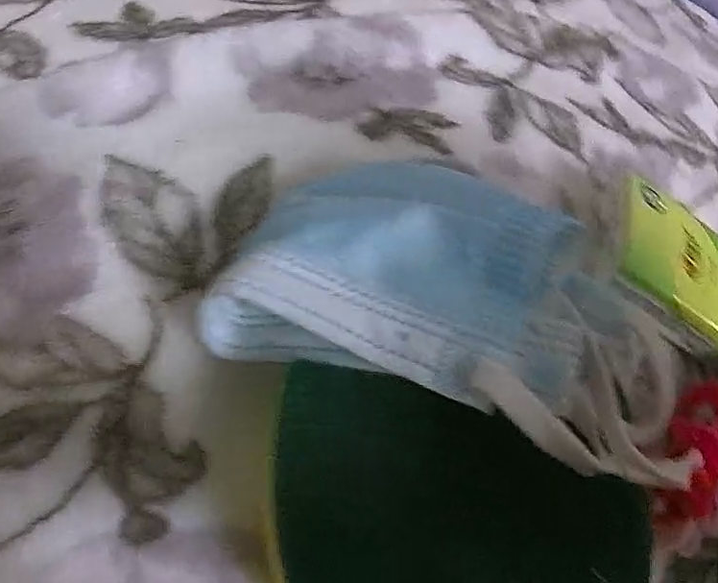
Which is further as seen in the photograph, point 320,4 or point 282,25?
point 320,4

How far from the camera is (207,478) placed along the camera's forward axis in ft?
0.46

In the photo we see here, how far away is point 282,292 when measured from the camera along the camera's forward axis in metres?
0.12

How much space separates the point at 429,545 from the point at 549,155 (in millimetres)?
164

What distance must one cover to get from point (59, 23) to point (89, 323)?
0.14m

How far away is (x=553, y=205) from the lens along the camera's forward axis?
210 millimetres

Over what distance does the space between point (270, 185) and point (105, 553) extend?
11.9cm

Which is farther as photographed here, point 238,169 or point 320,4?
point 320,4

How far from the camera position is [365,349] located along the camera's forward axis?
12.4 cm

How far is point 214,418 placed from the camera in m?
0.15

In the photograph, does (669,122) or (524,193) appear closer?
(524,193)

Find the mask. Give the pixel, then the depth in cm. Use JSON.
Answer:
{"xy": [390, 292], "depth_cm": 12.8}

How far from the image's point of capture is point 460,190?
14.0 centimetres

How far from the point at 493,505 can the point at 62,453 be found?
0.350 feet

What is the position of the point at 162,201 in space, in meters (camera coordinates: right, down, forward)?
(-0.058, -0.029, 0.172)

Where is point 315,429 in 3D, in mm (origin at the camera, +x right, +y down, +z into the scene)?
(-9, 29, 120)

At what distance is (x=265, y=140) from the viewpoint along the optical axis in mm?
192

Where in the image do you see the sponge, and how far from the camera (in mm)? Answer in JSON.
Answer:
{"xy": [447, 542], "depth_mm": 115}

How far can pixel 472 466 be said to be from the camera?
0.401 feet
